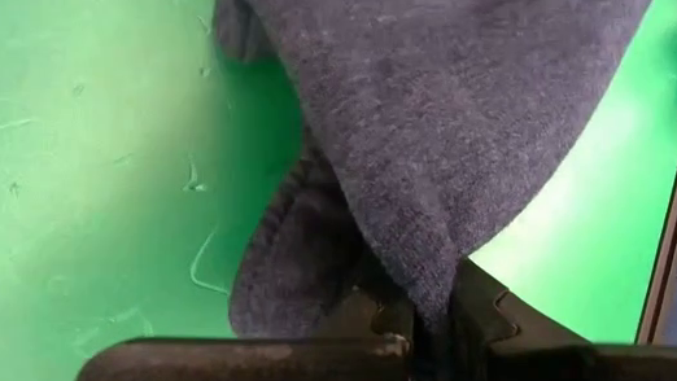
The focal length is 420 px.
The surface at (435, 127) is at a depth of 0.108 metres.
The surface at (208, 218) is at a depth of 0.145 metres.
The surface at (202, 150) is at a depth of 0.145 metres.
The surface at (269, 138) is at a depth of 0.153 metres.
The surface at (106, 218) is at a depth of 0.135 metres.
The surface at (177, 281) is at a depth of 0.142 metres.
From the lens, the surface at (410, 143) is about 0.104 metres away.
